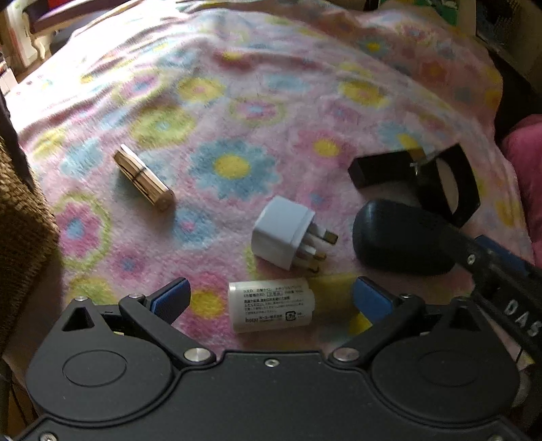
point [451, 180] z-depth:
182 mm
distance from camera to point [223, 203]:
186 mm
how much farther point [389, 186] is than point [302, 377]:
151 mm
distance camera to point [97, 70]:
274 mm
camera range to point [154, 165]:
197 mm
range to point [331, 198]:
193 mm
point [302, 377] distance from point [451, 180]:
212 mm
